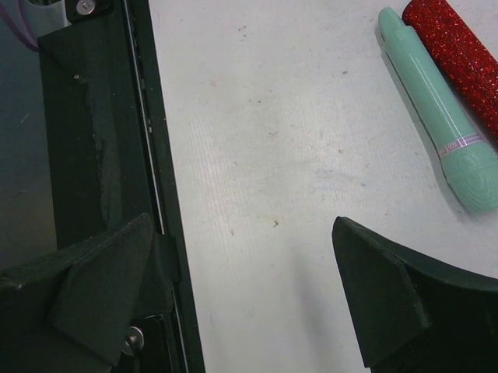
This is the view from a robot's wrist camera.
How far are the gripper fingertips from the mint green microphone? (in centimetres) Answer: 24.3 cm
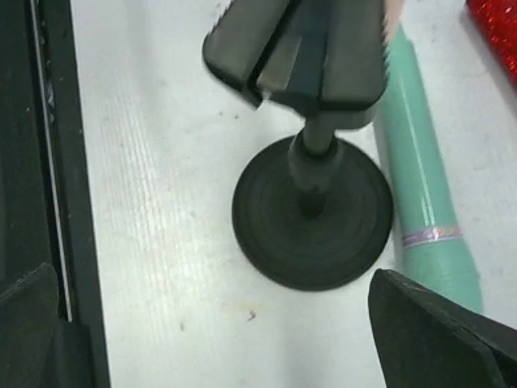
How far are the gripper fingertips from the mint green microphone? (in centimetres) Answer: 21.6 cm
